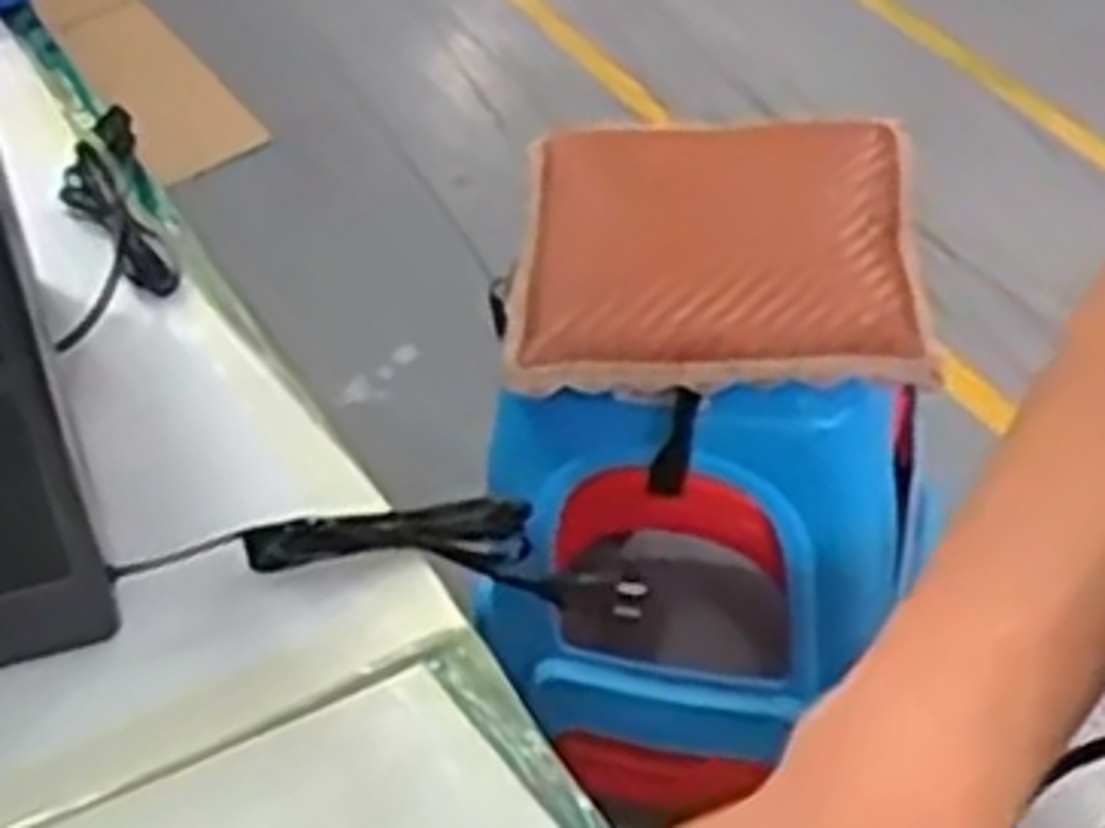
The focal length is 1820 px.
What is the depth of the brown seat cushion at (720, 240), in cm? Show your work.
Opposite edges: (510, 283), (921, 275)
True size ≈ 30.2 cm
Apparent size = √((921 - 510)² + (283 - 275)²) = 411 px
Distance from the camera = focal length · true size / apparent size = 1820 · 30.2 / 411 = 133.7 cm
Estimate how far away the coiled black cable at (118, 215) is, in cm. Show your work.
Opposite edges: (96, 117), (86, 338)
True size ≈ 13.7 cm
Apparent size = √((96 - 86)² + (338 - 117)²) = 221 px
Distance from the camera = focal length · true size / apparent size = 1820 · 13.7 / 221 = 112.8 cm
